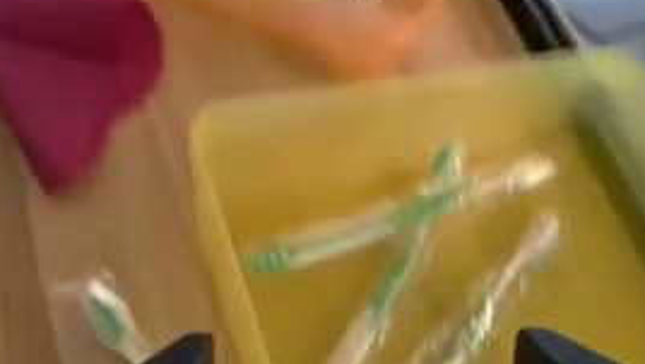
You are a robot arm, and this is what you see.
depth from camera for point (309,304)
(Unit: centimeters) Round it. Reply in plain English. -> About 38 centimetres.
Compared with point (306,189), is point (205,136) closer to the camera? Write 1 for yes and 0 for no. -> 1
Tell me how far into the scene point (32,261) sits, measured from the camera. (Unit: centimeters) Round it. Reply in plain English. -> Estimated at 36 centimetres.
Calculate the distance from point (306,189) to point (32,261). (Unit: centimeters) Round it. Reply in plain English. -> The distance is about 14 centimetres.
how far is it point (309,304) to point (179,353)
(Unit: centimeters) Round it. Reply in plain English. -> Somewhere around 28 centimetres.
What's the camera's distance to point (205,300) (centimeters)? Round it. Reply in plain English. -> Depth: 37 centimetres.
